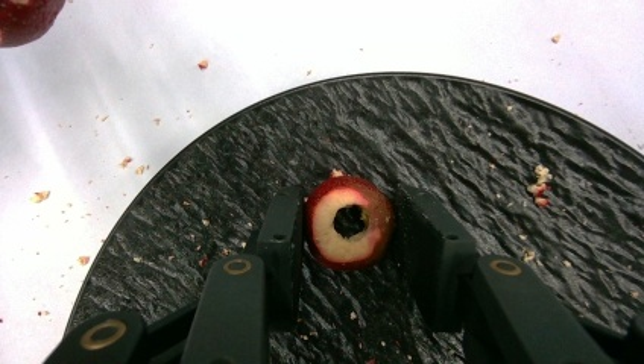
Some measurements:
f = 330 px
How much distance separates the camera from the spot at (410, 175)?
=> Around 4.4 in
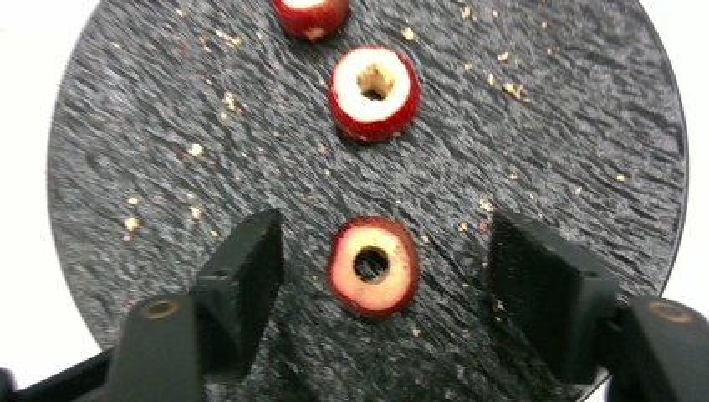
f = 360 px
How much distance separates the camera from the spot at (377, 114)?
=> Around 4.5 in
